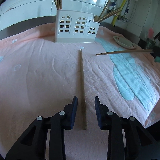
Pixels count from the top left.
The estimated distance from point (51, 27) to the pink towel seen at (35, 73) is 302 mm.
The white utensil holder seen at (75, 28) lies at roughly 250 mm from the camera.
Comparing the chopstick seen at (82, 86) with point (93, 104), the nearer to the camera is point (93, 104).
Measured in 3D, the distance from the white utensil holder seen at (75, 28) to the chopstick seen at (82, 86) is 238 mm.
Along the camera's viewing axis, point (61, 26) is 229 mm out.
The depth of the pink towel seen at (35, 73) is 155 mm.
